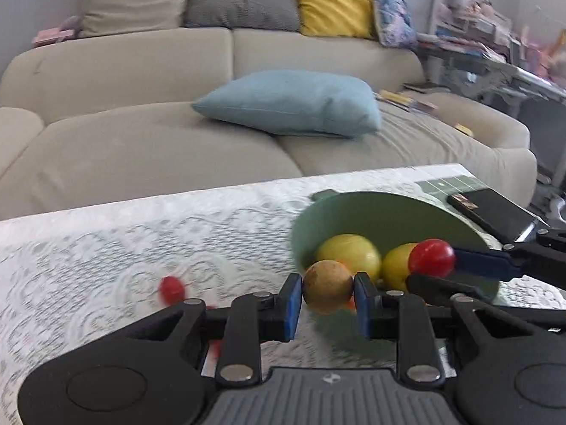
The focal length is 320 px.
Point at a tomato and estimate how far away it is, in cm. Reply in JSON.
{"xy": [432, 258], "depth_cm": 18.4}
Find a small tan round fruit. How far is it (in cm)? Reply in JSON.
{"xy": [328, 292], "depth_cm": 14.6}
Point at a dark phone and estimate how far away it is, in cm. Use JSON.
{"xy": [492, 210], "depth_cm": 51.9}
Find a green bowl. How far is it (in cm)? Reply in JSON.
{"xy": [398, 210], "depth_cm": 35.9}
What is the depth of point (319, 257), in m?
0.297
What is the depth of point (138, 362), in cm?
5.4
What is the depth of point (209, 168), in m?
0.550
